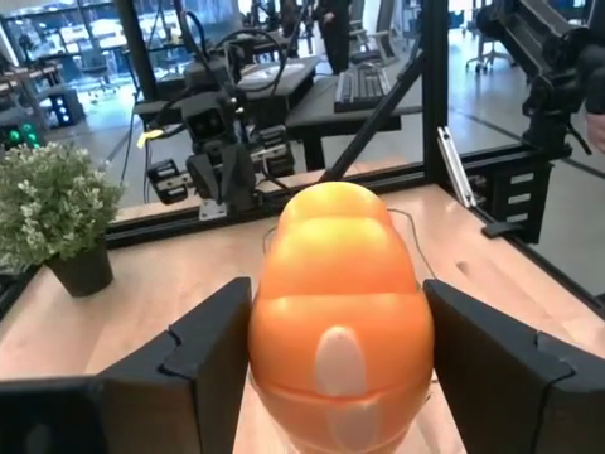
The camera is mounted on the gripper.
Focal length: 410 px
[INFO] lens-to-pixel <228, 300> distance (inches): 4
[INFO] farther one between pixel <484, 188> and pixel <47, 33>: pixel <47, 33>
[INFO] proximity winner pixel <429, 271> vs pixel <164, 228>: pixel <429, 271>
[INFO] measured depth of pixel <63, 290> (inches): 25
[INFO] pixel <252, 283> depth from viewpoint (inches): 23
